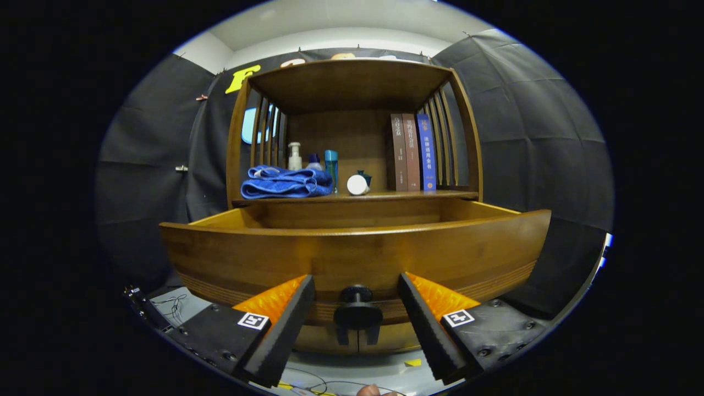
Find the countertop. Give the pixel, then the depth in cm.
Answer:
[439, 193], 32.7 cm

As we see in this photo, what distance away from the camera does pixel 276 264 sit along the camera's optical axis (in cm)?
13.9

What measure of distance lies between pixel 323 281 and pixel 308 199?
0.693 feet

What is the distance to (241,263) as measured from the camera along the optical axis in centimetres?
13.9

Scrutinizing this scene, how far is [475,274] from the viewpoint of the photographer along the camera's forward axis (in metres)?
0.148

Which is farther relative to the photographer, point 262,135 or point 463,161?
point 463,161

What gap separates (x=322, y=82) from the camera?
0.396 metres

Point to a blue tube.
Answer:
[331, 161]

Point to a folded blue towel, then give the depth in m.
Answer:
(286,182), 0.337 m

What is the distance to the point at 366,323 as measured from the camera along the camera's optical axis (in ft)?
0.344

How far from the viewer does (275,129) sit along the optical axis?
54.6 cm

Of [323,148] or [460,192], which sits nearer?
[460,192]

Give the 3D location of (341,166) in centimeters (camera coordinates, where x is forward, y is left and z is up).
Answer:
(66.2, 5.4, 16.5)

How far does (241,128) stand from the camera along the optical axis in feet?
1.086

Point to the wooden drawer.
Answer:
[352,249]

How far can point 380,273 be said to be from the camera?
142 millimetres

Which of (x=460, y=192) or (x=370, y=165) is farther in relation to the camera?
(x=370, y=165)

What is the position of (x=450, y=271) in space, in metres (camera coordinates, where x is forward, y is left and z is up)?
(0.145, -0.091, -0.074)

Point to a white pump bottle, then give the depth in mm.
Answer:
(294,157), 531 mm

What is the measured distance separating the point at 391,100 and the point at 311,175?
46.1 cm

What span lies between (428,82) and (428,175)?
33.5 centimetres

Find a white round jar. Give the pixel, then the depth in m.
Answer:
[358,185], 0.338 m

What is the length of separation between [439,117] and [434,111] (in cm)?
6.1
